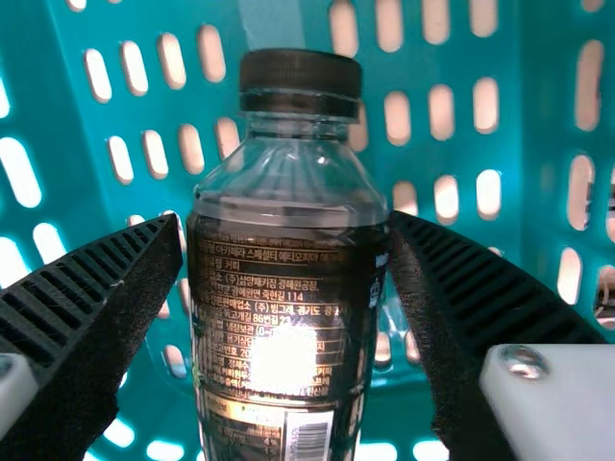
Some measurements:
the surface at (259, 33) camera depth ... 15.2 centimetres
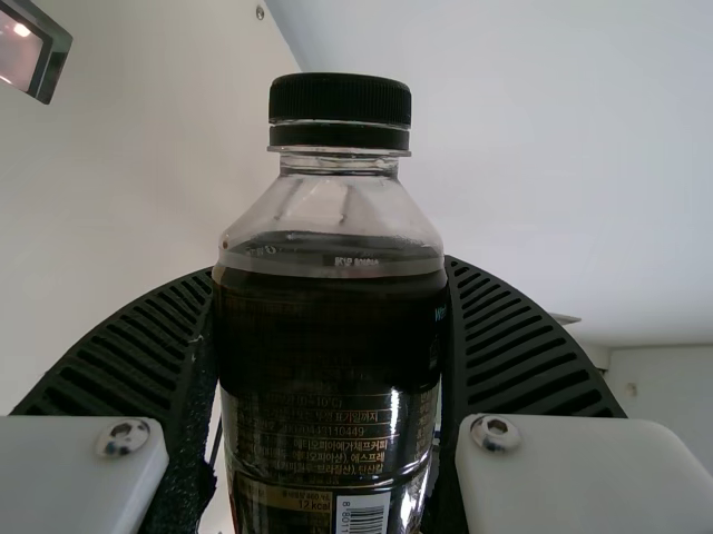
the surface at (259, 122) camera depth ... 52.6 centimetres
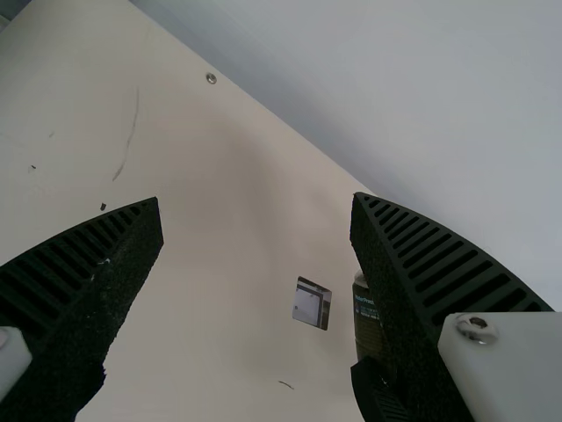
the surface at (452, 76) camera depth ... 41.3 centimetres
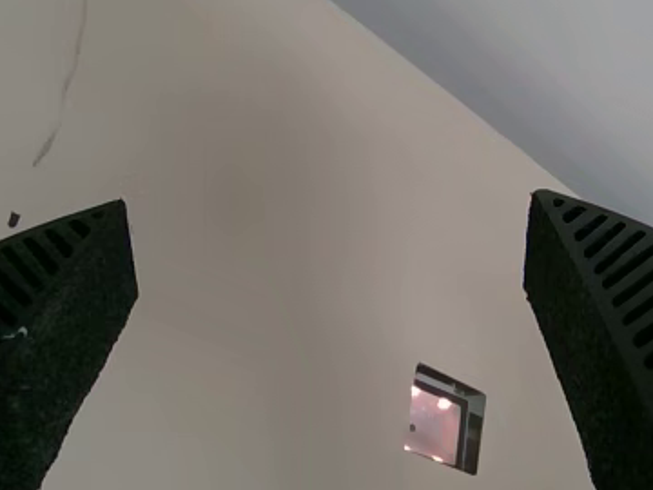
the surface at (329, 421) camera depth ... 37.4 centimetres
